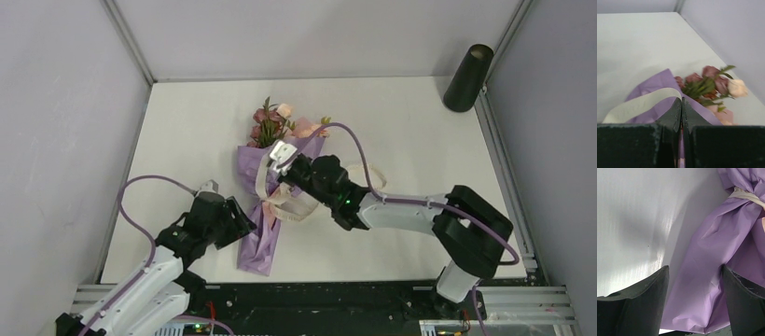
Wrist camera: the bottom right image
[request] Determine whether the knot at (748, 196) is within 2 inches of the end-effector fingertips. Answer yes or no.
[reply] no
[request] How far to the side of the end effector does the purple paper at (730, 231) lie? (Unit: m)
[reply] About 0.039 meters right, I think.
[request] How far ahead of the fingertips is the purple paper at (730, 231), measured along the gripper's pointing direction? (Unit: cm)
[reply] 3.2 centimeters or so.
